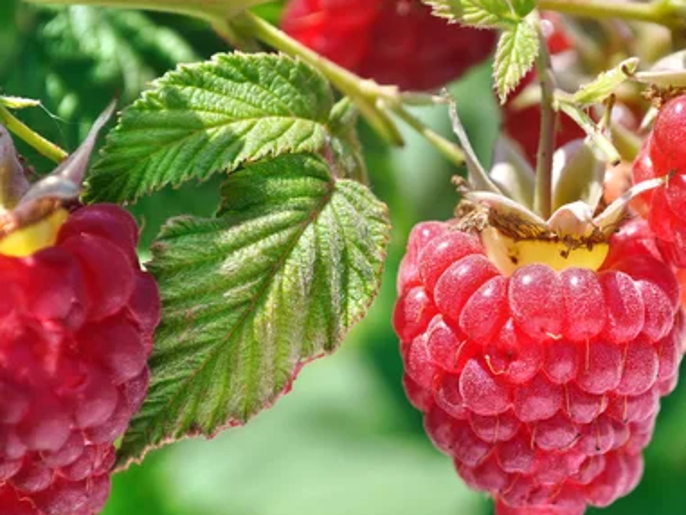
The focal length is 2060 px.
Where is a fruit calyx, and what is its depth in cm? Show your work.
Position in the image: (521, 220)
Opposite edges: (461, 195), (623, 218)
Apparent span = sqrt((623 - 461)^2 + (218 - 195)^2) = 164 px
Actual span ≈ 1.2 cm
Distance from the camera = focal length * actual span / apparent span = 2060 * 1.2 / 164 = 15.1 cm
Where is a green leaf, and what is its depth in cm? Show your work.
Position in the image: (256, 296)
Opposite edges: (130, 461), (343, 180)
Apparent span = sqrt((343 - 130)^2 + (461 - 180)^2) = 353 px
Actual span ≈ 2.5 cm
Distance from the camera = focal length * actual span / apparent span = 2060 * 2.5 / 353 = 14.6 cm
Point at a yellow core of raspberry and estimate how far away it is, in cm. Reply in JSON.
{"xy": [539, 252], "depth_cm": 15.3}
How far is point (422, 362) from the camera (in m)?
0.150
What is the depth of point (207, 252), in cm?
14.6
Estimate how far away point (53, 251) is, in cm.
13.5
